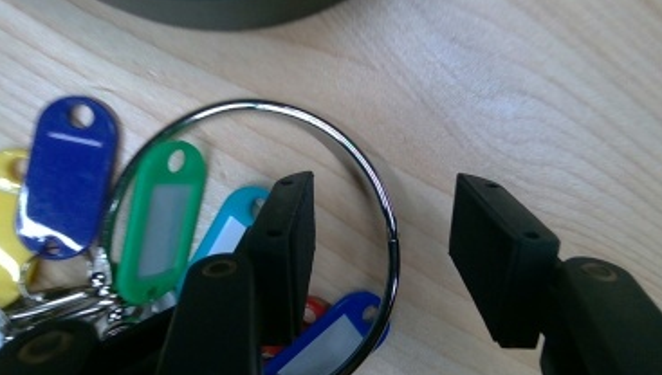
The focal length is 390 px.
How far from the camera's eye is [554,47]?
0.395 feet

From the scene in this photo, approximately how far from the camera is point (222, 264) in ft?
0.234

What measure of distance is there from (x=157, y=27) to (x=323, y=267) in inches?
3.45

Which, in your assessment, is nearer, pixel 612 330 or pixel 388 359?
pixel 612 330

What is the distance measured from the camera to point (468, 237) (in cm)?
9.0

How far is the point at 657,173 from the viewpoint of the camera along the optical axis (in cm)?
12.7

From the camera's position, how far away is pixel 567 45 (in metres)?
0.120

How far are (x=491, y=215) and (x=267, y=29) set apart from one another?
8.3cm

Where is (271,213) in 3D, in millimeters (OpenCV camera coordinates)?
(-12, 5, 82)

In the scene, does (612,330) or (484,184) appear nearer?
(612,330)

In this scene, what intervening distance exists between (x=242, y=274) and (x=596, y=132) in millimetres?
122

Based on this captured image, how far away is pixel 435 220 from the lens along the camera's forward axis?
126 millimetres

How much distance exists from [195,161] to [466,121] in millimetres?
83

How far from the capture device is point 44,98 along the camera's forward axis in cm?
11.8

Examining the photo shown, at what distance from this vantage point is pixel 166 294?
0.118 meters

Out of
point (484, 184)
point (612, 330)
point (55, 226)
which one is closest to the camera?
point (612, 330)

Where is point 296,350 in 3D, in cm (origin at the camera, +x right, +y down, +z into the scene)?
(-1.0, 5.0, 11.9)
